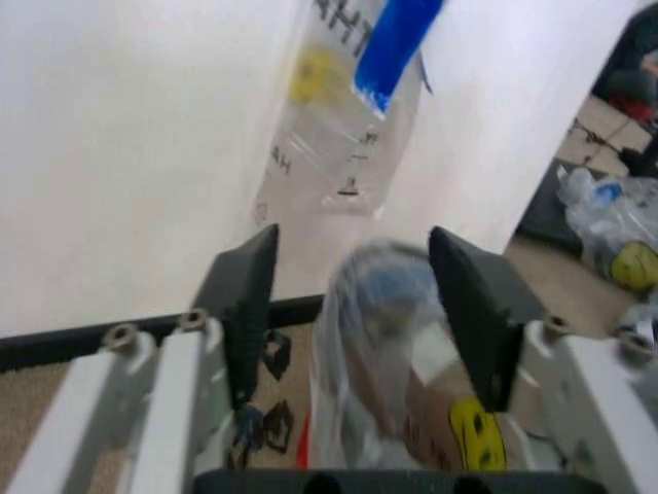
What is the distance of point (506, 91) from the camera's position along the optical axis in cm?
54.7

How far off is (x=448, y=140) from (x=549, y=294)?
576 mm

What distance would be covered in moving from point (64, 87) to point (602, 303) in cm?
121.9

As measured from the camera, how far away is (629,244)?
91.6 centimetres

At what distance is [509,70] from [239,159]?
0.43 meters

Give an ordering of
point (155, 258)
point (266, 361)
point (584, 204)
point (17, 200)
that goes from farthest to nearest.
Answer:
point (584, 204) → point (266, 361) → point (155, 258) → point (17, 200)

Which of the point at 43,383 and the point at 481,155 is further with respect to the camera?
the point at 481,155

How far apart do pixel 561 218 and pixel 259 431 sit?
1.02m

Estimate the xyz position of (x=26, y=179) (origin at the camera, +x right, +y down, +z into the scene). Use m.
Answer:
(-0.341, -0.060, 0.372)

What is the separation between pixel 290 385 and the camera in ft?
1.92

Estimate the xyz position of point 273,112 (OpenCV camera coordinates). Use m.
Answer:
(-0.070, -0.133, 0.431)

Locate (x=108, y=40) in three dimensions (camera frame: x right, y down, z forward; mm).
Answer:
(-222, -159, 333)

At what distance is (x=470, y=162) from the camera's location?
605 mm

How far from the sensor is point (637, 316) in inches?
32.30

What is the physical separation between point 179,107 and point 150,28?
67 mm

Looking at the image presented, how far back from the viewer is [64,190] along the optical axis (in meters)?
0.39

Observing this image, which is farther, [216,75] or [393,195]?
[393,195]

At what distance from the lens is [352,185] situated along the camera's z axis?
0.54 m

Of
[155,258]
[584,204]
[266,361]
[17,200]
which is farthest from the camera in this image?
[584,204]

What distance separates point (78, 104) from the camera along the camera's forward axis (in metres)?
0.35

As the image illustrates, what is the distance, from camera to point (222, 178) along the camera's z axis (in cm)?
45.4

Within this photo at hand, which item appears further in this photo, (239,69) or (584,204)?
(584,204)

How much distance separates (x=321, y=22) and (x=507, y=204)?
1.756 ft
